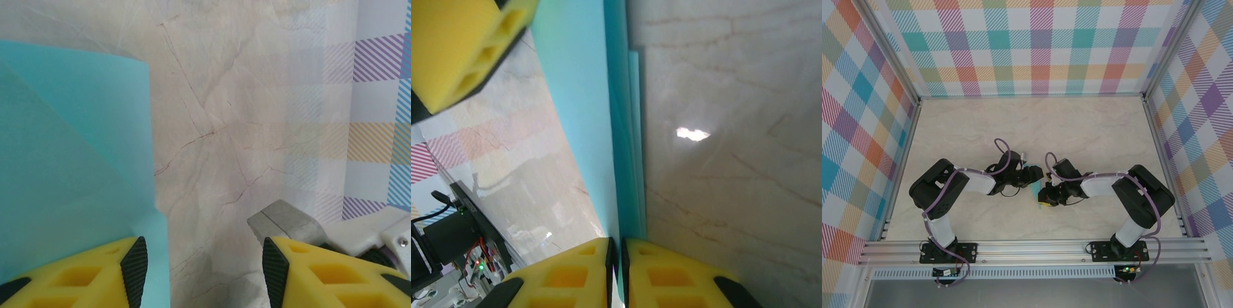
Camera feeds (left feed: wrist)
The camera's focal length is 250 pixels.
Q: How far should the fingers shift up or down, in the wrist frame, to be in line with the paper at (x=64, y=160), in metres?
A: Up: 0.038 m
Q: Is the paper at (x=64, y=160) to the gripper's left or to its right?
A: Left
